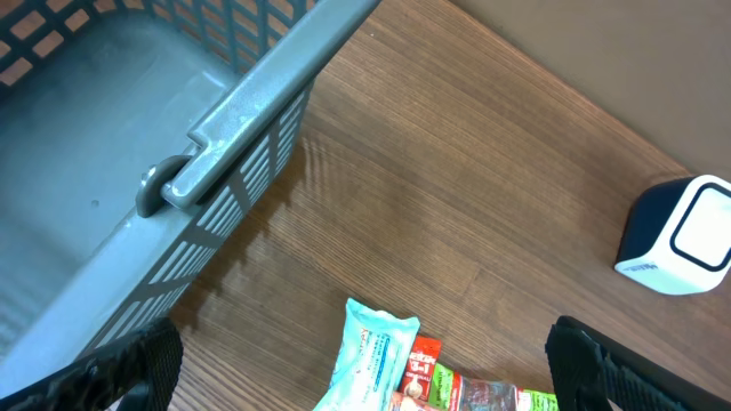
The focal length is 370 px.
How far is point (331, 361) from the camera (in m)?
0.370
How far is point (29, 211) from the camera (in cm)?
33.0
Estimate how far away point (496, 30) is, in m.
0.487
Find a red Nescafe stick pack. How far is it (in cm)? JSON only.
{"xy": [427, 346], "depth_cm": 38.5}
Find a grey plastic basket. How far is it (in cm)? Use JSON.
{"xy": [126, 98], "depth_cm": 36.3}
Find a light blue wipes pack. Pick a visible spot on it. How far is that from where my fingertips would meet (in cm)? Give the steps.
Where the fingertips would meet: at (362, 337), depth ≈ 9.5 cm
Light blue wipes pack: at (379, 336), depth ≈ 36.9 cm
Forward = object depth − fingertip depth = 36.9 − 9.5 = 27.4 cm
Right of the fingertips ≈ 1.4 cm
Down from the fingertips ≈ 9.6 cm
Total distance = √(forward² + right² + down²) = √(27.4² + 1.4² + 9.6²) = 29.1 cm
